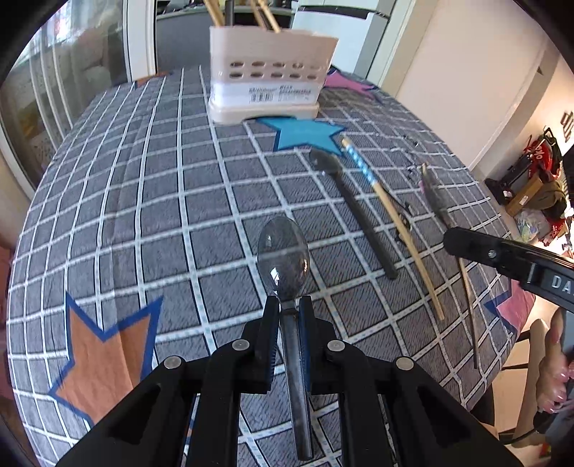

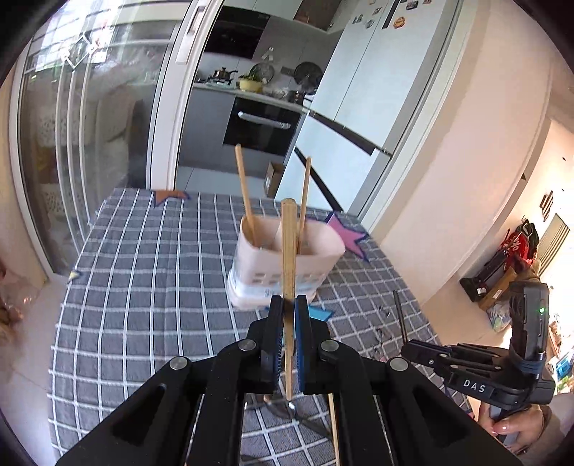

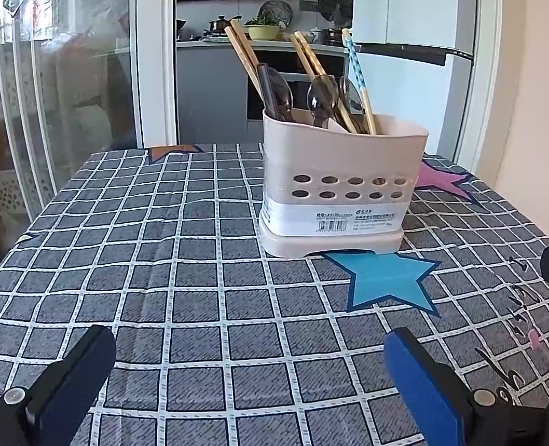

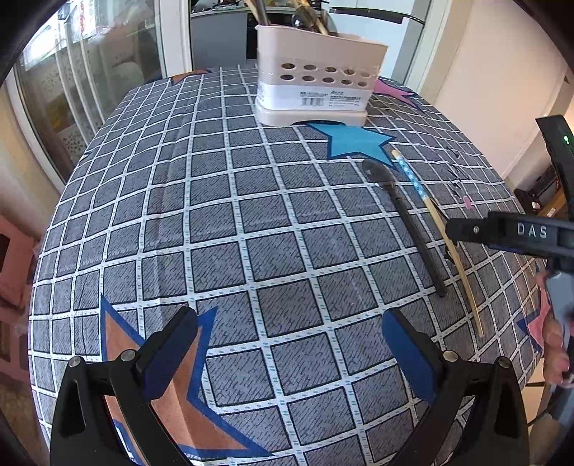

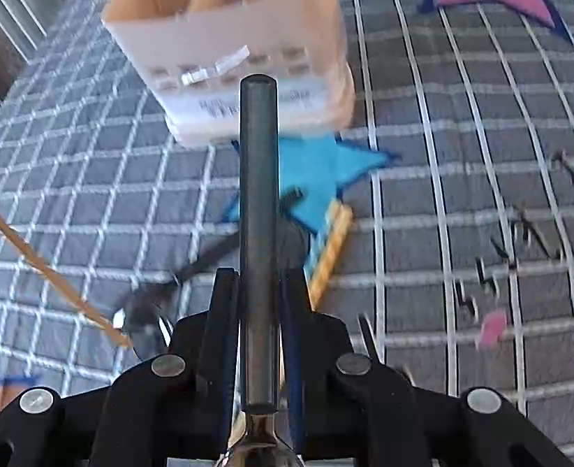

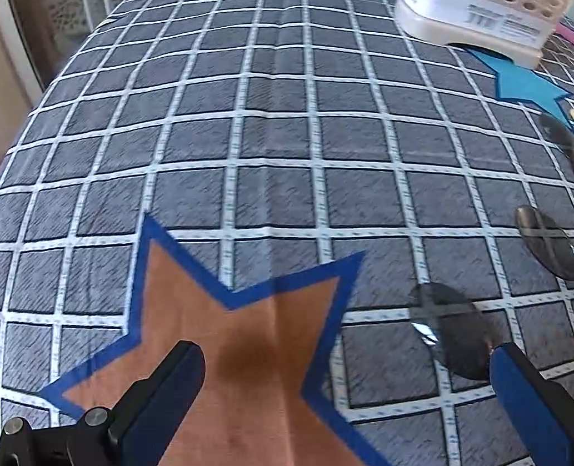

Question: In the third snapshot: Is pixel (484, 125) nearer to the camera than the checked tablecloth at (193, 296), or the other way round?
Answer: The checked tablecloth at (193, 296) is the nearer one.

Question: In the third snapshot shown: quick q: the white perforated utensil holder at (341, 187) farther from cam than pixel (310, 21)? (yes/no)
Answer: No.

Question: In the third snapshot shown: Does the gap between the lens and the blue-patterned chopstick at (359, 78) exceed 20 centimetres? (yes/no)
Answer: Yes.

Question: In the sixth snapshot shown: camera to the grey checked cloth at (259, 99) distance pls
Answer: Depth: 19.5 centimetres.

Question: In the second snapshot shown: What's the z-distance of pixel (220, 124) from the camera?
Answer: The camera is 160.3 centimetres from pixel (220, 124).

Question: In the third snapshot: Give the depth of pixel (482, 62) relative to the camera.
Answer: About 48.3 centimetres.

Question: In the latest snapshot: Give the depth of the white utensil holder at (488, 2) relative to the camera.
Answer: That's 20.4 centimetres.

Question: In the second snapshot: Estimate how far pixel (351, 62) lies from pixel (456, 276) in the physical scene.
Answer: 252.4 centimetres or so.

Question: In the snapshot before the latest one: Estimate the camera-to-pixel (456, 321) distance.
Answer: Pixel (456, 321) sits about 23.9 centimetres away.

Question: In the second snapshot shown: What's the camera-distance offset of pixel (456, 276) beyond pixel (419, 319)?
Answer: 167.8 centimetres, approximately.

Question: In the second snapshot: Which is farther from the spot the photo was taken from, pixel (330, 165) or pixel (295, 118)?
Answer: Pixel (295, 118) is the more distant one.

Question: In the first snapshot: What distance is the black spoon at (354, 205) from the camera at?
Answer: The depth is 20.4 centimetres.

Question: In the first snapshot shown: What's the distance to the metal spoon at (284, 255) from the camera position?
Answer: Estimated at 15.2 centimetres.

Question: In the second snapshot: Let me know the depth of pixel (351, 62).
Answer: 82.1 centimetres or so.

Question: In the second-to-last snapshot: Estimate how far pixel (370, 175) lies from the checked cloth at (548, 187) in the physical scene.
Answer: approx 13.0 centimetres

